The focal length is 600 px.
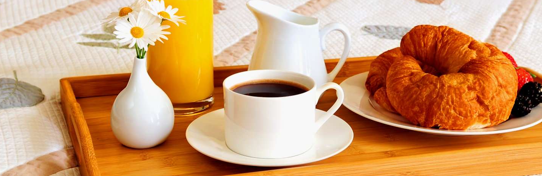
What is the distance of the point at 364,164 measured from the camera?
55 cm

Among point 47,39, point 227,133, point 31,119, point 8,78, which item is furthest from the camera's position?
point 47,39

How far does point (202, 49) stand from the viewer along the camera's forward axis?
712mm

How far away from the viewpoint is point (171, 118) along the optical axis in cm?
62

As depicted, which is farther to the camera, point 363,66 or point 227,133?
point 363,66

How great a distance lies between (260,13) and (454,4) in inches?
30.3

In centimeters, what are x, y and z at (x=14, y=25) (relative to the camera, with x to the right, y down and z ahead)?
(-47, -12, 112)

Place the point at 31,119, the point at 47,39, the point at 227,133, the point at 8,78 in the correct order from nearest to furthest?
the point at 227,133 → the point at 31,119 → the point at 8,78 → the point at 47,39

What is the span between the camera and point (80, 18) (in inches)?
45.6

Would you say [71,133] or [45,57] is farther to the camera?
[45,57]

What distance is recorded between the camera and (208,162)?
23.0 inches

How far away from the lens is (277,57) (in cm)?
70

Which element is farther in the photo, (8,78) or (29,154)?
(8,78)

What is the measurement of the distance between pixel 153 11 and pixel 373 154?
0.26 m

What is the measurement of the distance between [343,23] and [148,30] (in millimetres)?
690

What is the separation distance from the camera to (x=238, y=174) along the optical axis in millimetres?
535

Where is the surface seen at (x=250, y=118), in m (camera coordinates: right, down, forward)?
(-0.02, 0.03, 0.55)

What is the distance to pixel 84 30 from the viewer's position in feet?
3.59

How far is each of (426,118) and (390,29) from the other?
557mm

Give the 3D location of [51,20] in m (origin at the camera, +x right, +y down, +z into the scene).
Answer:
(-0.41, -0.13, 1.15)

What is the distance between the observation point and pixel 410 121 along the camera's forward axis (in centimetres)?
65

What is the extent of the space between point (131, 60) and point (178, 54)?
0.29 m

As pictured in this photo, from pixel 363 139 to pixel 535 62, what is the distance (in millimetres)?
516
